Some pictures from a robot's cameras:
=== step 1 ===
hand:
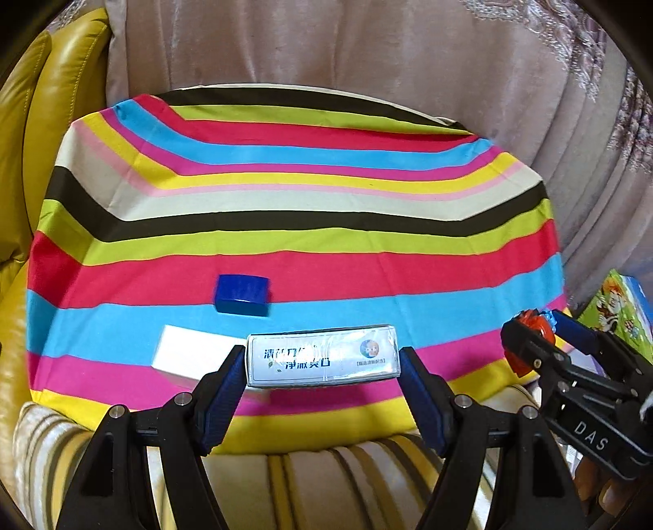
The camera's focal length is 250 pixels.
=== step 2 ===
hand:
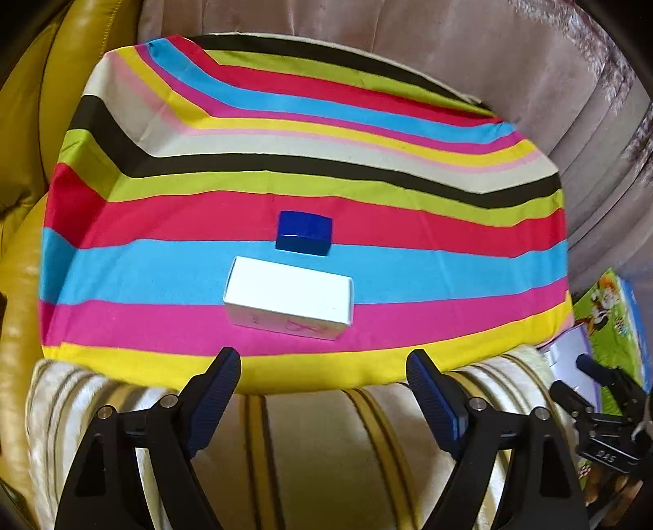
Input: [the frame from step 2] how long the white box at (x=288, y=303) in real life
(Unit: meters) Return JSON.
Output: {"estimate_m": 0.08}
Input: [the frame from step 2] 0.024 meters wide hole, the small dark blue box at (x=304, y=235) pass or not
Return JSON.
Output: {"estimate": false}
